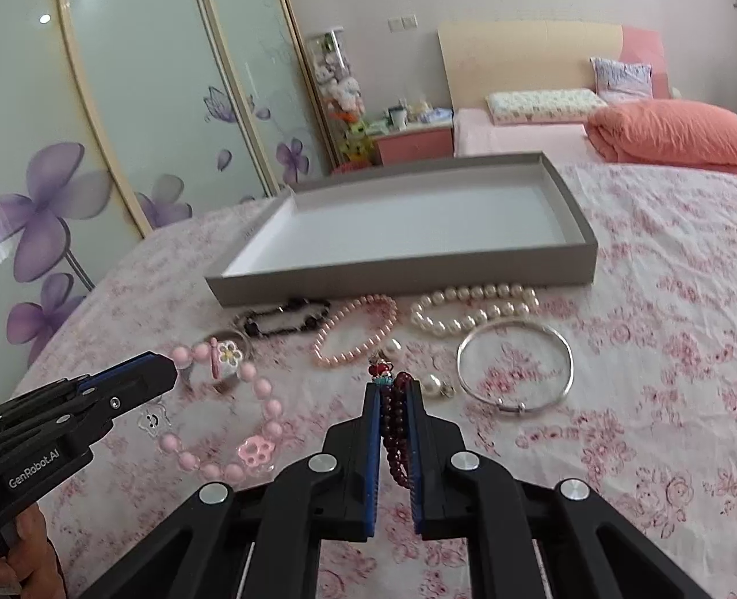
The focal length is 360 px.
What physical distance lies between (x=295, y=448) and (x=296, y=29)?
8.146ft

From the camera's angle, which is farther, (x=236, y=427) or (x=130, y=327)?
(x=130, y=327)

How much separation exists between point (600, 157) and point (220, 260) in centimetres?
135.7

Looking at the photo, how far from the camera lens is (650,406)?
0.447 feet

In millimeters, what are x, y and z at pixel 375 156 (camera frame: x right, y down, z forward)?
(37, -877, 2061)

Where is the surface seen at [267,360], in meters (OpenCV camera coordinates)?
(-0.074, 0.044, 0.249)

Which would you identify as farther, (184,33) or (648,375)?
(184,33)

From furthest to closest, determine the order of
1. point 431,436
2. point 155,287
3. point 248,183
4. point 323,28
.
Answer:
point 323,28 → point 248,183 → point 155,287 → point 431,436

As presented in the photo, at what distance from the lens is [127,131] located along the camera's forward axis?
87.9 cm

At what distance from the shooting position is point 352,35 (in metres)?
1.79

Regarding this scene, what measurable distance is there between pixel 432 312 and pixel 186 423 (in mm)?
194

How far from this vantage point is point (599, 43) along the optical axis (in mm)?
1354

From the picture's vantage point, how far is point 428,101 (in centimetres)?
198.4

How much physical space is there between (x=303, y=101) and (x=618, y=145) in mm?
1804

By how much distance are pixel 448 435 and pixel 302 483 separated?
0.136 ft

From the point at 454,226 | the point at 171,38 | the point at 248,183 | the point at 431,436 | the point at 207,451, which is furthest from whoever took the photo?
the point at 248,183

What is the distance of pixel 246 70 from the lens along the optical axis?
4.671 ft

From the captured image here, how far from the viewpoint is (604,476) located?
0.12 metres

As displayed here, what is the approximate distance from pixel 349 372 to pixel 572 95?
203.6cm

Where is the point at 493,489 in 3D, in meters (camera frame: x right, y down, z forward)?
(0.026, 0.040, 0.064)

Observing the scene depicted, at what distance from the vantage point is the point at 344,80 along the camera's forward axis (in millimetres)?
1849

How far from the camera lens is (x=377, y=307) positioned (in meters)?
0.26

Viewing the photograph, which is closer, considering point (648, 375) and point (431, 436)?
point (431, 436)
